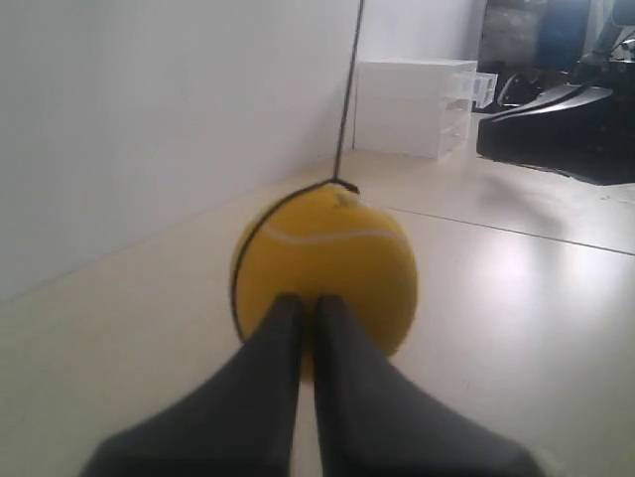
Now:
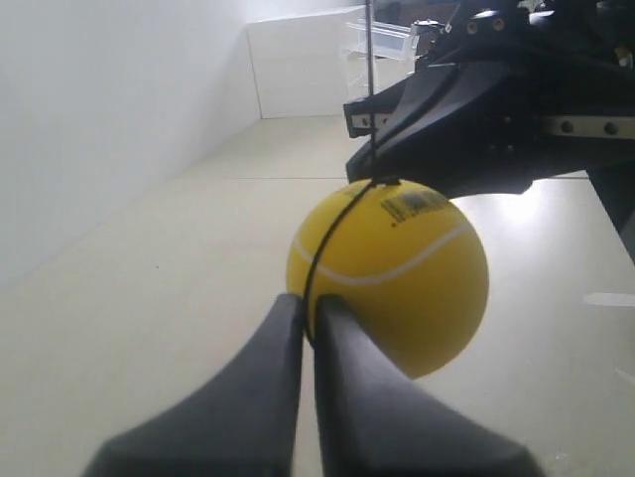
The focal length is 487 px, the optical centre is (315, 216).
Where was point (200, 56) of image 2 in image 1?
[315, 84]
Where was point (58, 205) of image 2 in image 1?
[179, 187]
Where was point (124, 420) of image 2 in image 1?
[215, 365]
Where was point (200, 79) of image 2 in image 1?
[310, 104]
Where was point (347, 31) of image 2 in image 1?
[450, 82]
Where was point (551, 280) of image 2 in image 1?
[606, 339]
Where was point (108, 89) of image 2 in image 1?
[237, 100]
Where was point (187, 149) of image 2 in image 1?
[285, 162]
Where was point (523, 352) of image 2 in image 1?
[567, 391]
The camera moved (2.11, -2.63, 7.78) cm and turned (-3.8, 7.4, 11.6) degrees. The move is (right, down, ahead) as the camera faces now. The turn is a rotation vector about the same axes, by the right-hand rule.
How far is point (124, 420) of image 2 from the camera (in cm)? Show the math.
Match in image 1: (215, 365)
Lens distortion: small
With the camera's turn undone = (215, 365) rotated by (3.8, -7.4, -11.6) degrees = (180, 358)
Parallax in y = 358 - 420 = -62 px
Pixels from centre = 358 - 216 = 142 px
Depth = (focal length * move down - pixels from centre * move ahead) / parallax = (487 * (-2.63) - 142 * 7.78) / (-62) = (-1280.81 - 1104.76) / (-62) = -2385.57 / (-62) = 38.5 cm
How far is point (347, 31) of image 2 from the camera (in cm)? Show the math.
Match in image 1: (450, 82)
Lens distortion: small
With the camera's turn undone = (450, 82) rotated by (3.8, -7.4, -11.6) degrees = (354, 32)
Parallax in x = 354 - 347 = 7 px, too small to triangulate
Depth by eye ~ 114.0 cm
